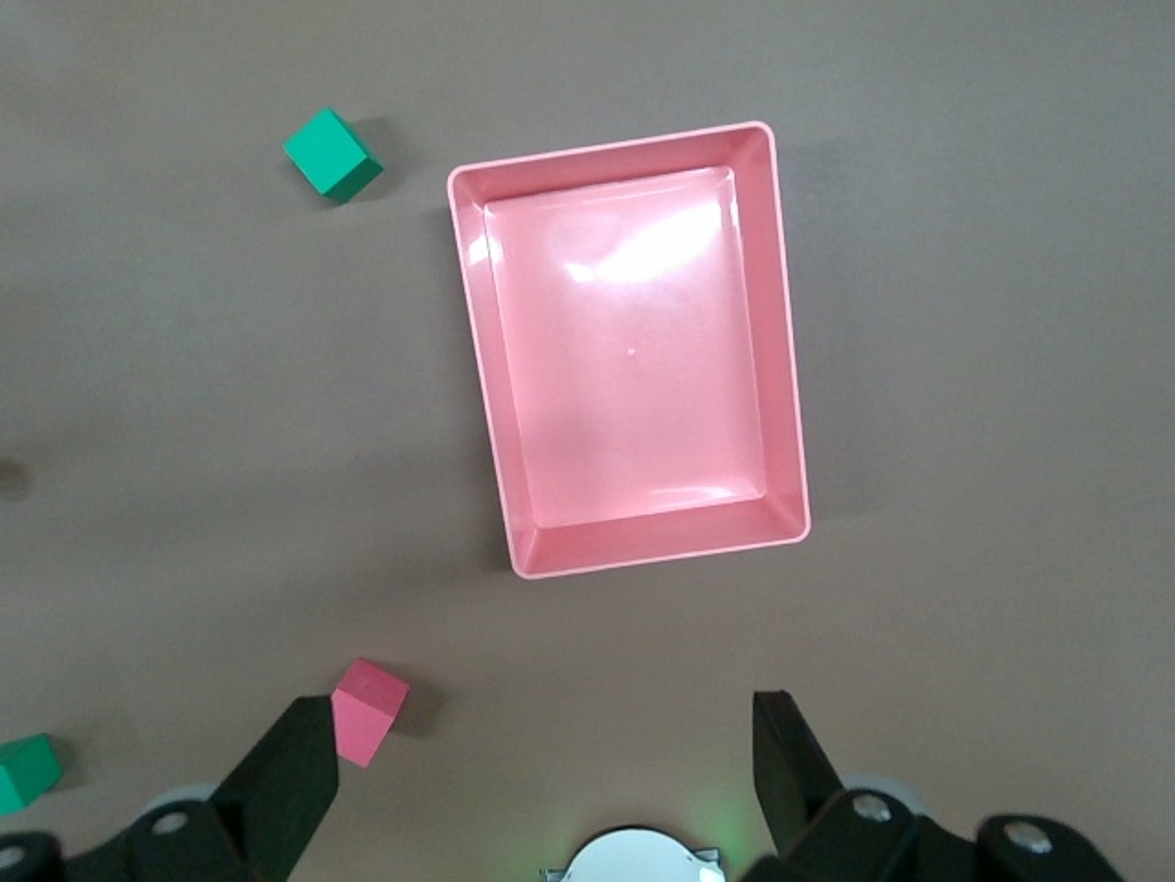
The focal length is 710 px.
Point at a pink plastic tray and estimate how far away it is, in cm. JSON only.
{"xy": [621, 265], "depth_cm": 62.0}
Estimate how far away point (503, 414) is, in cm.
59.6
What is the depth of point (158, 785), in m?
0.729
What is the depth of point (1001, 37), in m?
0.581
